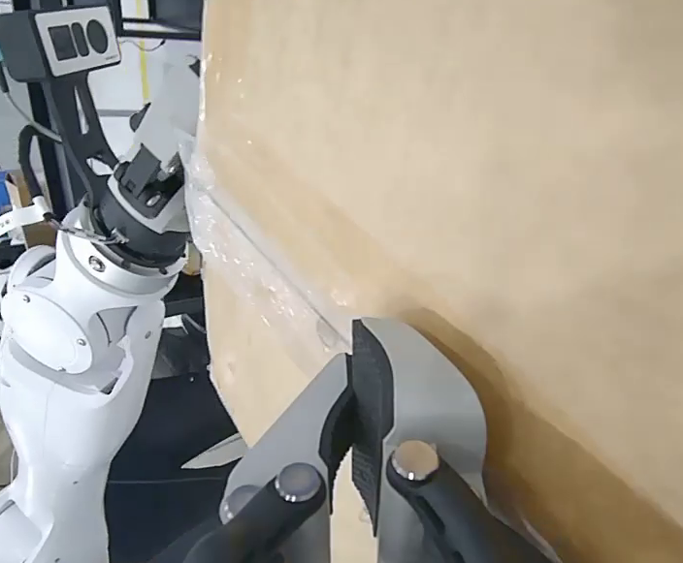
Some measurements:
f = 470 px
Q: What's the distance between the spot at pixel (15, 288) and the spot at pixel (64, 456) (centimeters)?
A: Roughly 15.7 centimeters
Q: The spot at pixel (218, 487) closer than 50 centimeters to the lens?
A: Nope
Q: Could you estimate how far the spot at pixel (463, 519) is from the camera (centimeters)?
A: Roughly 7.6 centimeters
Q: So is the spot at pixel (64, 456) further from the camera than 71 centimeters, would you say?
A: Nope
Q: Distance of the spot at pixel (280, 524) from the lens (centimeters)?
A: Roughly 7.8 centimeters
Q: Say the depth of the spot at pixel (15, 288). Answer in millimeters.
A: Roughly 341 millimeters
